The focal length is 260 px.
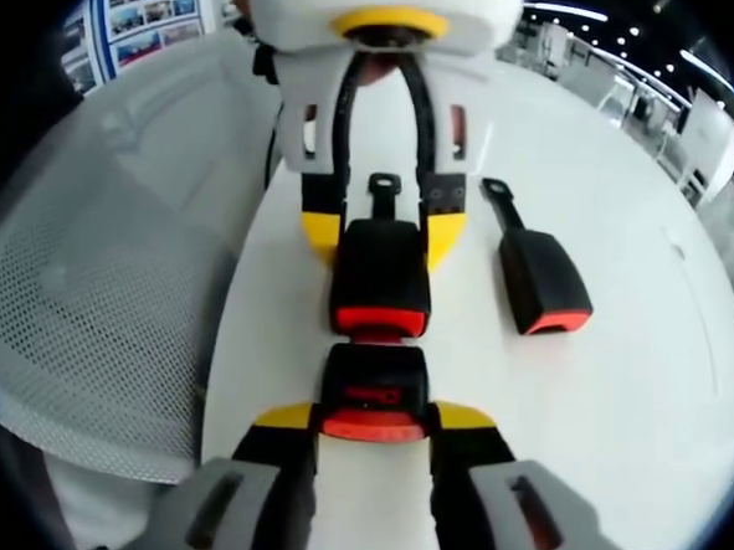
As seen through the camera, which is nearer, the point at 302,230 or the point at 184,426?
the point at 184,426

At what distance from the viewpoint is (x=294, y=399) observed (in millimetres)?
127

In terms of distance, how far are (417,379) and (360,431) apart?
35 millimetres

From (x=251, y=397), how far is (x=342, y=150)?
14.1 centimetres

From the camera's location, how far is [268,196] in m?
0.225

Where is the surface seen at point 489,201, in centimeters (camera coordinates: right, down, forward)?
(11.1, -6.7, 21.4)

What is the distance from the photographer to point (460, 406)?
0.095 metres

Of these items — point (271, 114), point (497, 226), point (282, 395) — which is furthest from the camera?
point (271, 114)

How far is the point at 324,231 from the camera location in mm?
144

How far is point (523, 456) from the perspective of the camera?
101mm

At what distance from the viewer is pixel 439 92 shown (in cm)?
9.4

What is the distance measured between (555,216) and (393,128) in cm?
21.9

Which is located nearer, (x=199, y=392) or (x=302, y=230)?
(x=199, y=392)

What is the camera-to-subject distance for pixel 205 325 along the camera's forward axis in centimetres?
16.0

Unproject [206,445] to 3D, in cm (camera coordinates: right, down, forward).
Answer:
(-9.4, 9.8, 10.8)

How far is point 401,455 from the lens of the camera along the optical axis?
0.109 meters

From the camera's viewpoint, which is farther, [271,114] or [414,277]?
[271,114]

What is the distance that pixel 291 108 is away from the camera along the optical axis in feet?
0.324

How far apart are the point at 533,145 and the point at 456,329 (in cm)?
32.7

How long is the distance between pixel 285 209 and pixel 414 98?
0.471 ft

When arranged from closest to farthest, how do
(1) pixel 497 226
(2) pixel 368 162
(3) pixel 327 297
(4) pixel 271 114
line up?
(3) pixel 327 297 < (1) pixel 497 226 < (2) pixel 368 162 < (4) pixel 271 114

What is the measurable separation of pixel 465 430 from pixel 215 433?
0.133 meters

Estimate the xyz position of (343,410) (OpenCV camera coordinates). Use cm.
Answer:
(-1.0, 5.8, 10.3)
